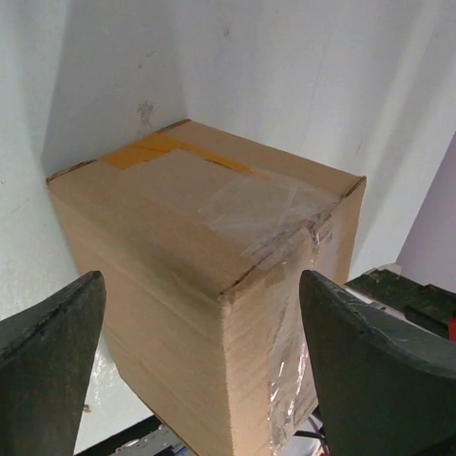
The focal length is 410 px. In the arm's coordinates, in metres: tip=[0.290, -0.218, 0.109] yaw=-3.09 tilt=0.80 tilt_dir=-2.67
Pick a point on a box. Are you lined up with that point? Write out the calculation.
Box: at (200, 214)
Where the gripper would land if lowered straight down: (201, 277)
Offset right in the picture ≈ 0.019 m
Offset up in the picture ≈ 0.010 m
Picture right, in the arm's axes = (cos(yaw), sin(yaw)) = (cos(-3.09), sin(-3.09)) = (-0.999, -0.052)
Picture up, in the arm's axes = (-sin(yaw), cos(yaw)) = (0.052, -0.999)
Move = offset right × picture right + offset up × picture up = 0.019 × (-0.999, -0.052) + 0.010 × (0.052, -0.999) = (-0.018, -0.011) m
Goal = tip + move = (0.290, -0.218) + (-0.018, -0.011) = (0.272, -0.229) m
Distance to move = √((-0.018)² + (-0.011)²) = 0.021 m
Lined up (within 0.02 m)? 0.021 ≥ 0.02, so no
